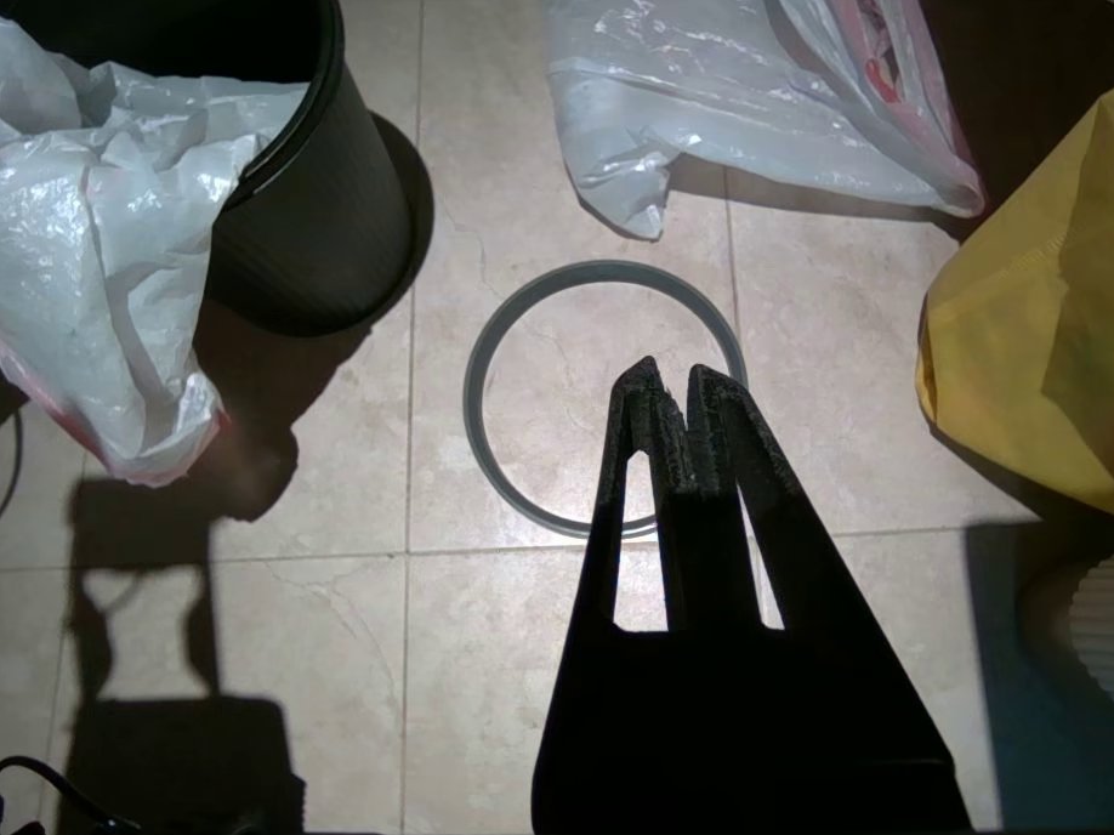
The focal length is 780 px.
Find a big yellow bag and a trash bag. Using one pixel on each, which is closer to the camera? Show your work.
Big yellow bag: pixel (1091, 381), depth ≈ 52.7 cm
Trash bag: pixel (773, 78), depth ≈ 69.2 cm
Comparison: 52.7 < 69.2
Closer: big yellow bag
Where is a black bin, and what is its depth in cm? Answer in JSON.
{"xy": [310, 242], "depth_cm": 56.7}
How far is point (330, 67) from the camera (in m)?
0.494
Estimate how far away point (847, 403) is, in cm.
68.1
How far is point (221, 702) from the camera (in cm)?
64.4
